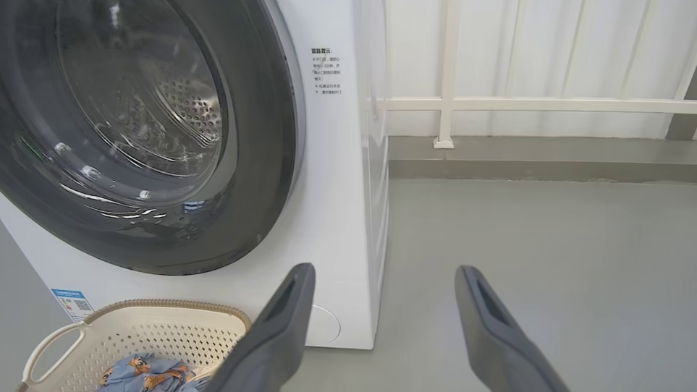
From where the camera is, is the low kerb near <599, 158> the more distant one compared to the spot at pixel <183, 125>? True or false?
true
